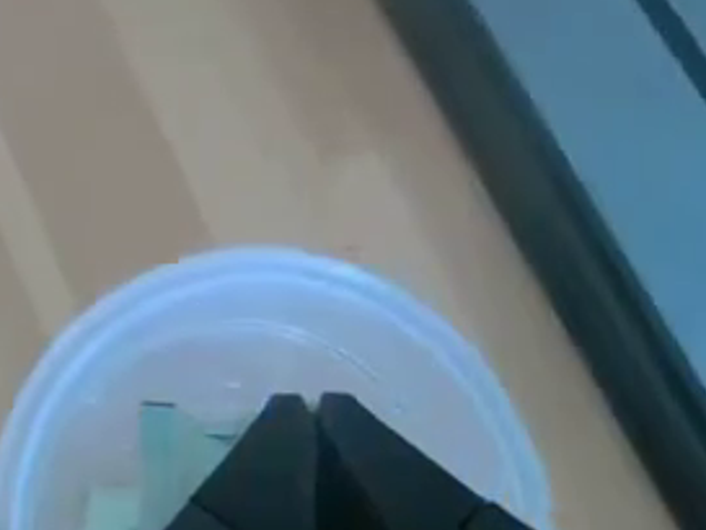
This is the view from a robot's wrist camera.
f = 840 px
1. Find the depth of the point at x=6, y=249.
23.3 cm
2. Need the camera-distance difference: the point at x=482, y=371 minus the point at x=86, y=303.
-6.0 cm
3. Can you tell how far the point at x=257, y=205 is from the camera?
27.1 cm
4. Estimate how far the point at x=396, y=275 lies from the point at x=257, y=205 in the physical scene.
5.1 cm
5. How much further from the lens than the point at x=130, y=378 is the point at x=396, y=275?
12.3 cm
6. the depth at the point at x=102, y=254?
24.4 cm
